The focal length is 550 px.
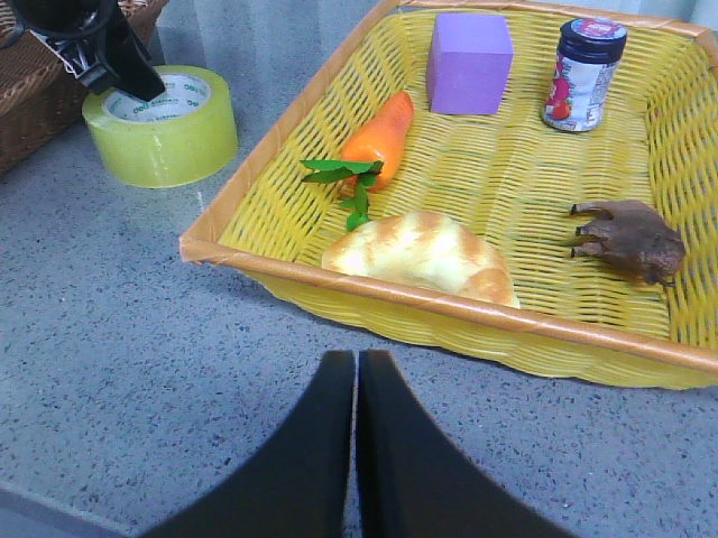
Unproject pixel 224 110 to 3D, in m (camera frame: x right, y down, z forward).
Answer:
(-0.100, -0.112, 0.426)

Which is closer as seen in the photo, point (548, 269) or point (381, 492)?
point (381, 492)

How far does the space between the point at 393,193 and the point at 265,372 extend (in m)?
0.168

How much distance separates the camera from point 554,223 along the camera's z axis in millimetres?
382

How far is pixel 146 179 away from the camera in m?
0.417

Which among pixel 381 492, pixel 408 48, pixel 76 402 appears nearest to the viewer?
pixel 381 492

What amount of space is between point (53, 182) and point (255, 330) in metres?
0.223

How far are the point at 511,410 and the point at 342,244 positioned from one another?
12.6 centimetres

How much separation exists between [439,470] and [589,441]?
0.239m

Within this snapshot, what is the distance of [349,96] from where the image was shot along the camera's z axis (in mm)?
415

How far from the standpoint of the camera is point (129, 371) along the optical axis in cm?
30.5

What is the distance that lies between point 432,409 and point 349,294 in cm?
8.3

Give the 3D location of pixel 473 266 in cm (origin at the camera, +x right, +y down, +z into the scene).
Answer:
(6.5, 0.6, 30.1)

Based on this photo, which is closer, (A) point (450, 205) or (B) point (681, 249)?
(B) point (681, 249)

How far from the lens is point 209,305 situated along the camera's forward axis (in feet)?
1.113

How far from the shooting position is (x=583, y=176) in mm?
419

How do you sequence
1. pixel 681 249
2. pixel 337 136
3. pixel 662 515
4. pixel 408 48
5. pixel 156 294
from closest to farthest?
pixel 662 515 < pixel 681 249 < pixel 156 294 < pixel 337 136 < pixel 408 48

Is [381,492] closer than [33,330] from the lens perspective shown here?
Yes

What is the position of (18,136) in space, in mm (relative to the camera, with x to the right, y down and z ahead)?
(-255, -91, 422)

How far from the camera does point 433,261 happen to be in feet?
0.999

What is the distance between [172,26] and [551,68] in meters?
0.412

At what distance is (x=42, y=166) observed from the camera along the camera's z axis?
440mm

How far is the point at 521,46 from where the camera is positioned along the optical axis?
0.507m
